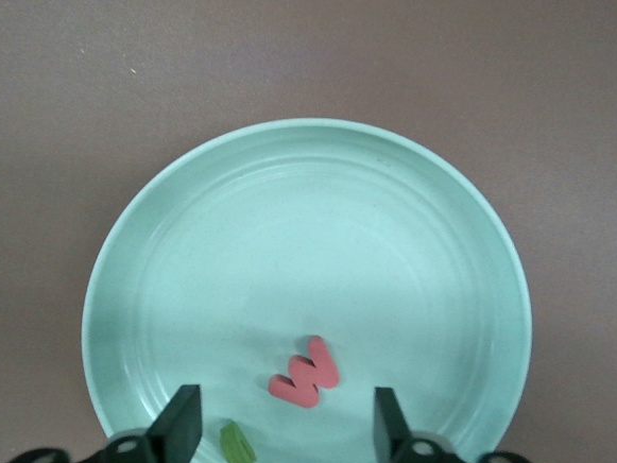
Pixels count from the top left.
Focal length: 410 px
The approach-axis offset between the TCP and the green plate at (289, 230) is 1.5 in.
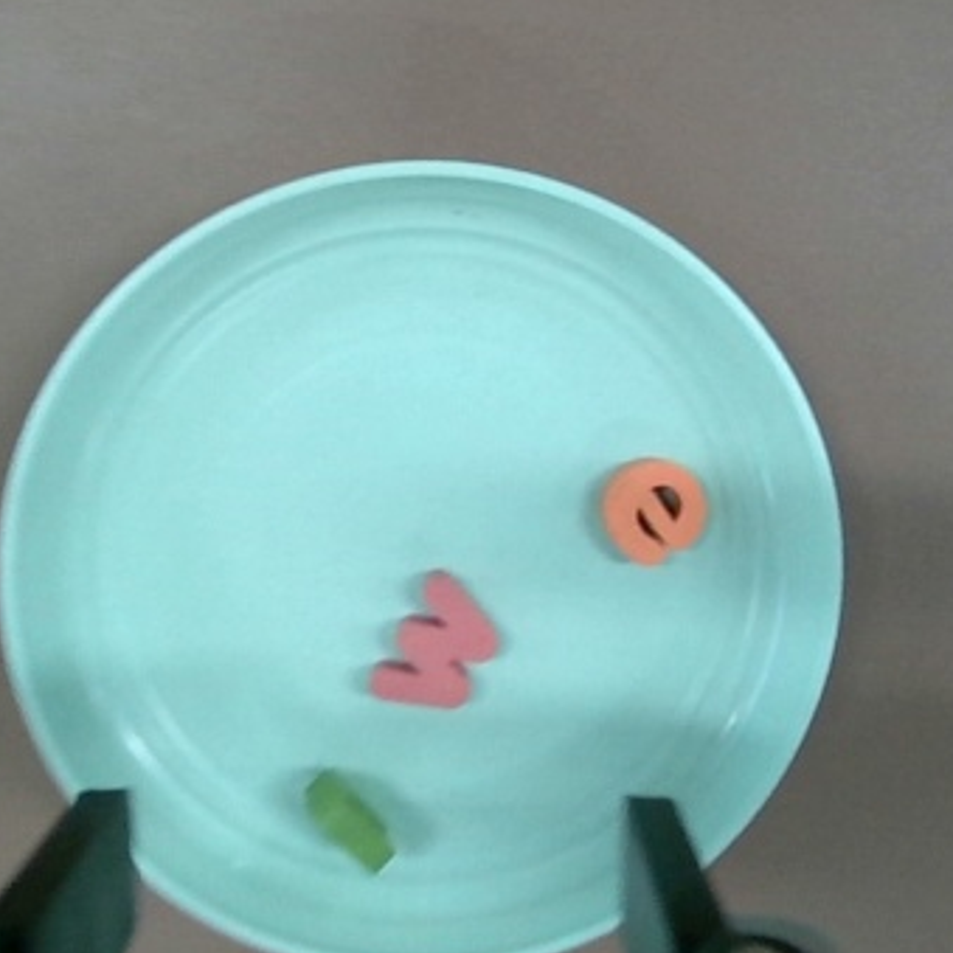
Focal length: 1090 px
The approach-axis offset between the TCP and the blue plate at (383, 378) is 4.5 in.
